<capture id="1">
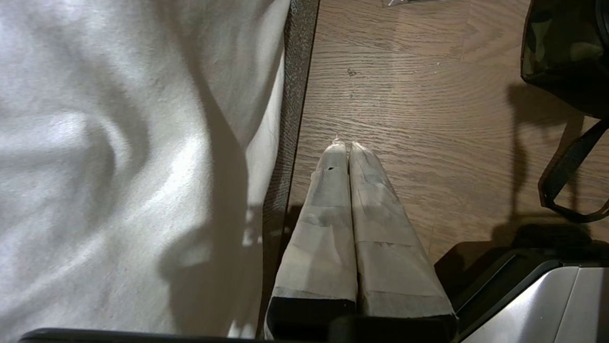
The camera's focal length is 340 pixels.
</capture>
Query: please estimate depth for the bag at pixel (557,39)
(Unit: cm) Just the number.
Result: 49.3
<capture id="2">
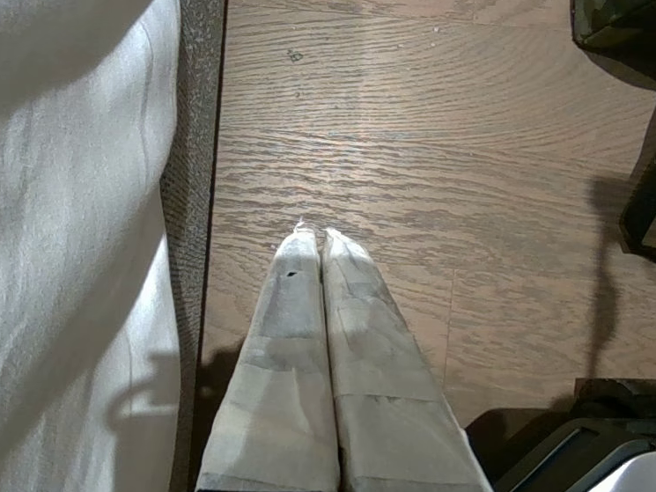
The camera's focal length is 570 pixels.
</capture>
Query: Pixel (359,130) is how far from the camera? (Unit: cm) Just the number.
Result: 62.3
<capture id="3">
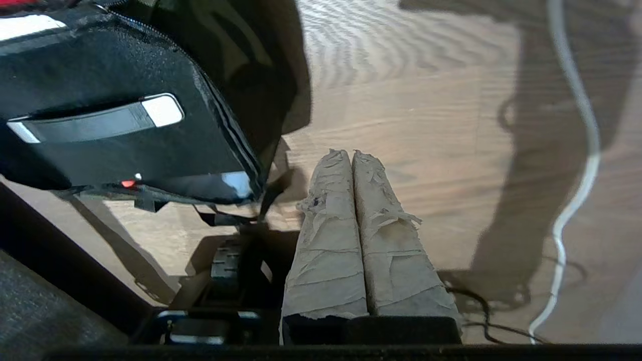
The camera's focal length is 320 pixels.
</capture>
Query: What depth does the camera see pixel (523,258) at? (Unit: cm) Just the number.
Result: 56.5
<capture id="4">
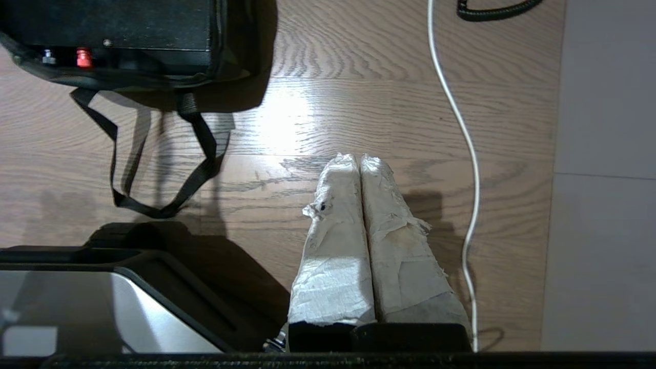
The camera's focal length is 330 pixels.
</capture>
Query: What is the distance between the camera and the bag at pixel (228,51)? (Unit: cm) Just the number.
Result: 41.1
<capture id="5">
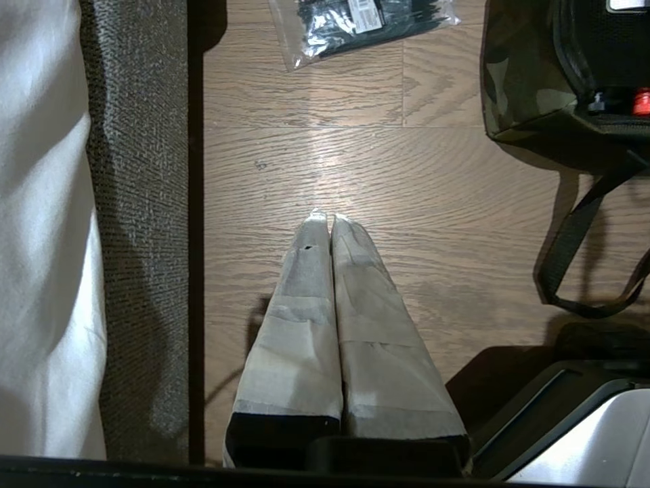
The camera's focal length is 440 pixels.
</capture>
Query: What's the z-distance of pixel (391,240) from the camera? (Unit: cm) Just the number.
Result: 58.4
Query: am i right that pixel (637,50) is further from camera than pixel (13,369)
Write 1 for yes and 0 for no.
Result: 1
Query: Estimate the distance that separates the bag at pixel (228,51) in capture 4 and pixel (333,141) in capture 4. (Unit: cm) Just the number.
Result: 21.7
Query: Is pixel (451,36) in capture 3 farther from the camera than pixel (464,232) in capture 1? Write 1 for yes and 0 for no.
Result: 0
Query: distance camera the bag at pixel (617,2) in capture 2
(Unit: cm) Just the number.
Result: 58.0
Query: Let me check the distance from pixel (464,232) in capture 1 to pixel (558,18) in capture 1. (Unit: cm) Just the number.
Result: 36.1
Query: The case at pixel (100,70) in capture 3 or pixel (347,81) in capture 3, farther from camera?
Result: pixel (347,81) in capture 3
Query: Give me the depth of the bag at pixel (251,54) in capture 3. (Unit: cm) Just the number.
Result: 28.1
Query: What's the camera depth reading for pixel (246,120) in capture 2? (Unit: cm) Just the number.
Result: 61.2
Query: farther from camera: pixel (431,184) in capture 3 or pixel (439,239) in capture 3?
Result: pixel (439,239) in capture 3
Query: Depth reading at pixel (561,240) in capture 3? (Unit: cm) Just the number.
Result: 52.0
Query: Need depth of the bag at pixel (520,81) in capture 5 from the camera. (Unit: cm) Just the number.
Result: 49.6
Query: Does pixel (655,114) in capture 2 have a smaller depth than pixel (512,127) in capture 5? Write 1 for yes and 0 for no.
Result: 0
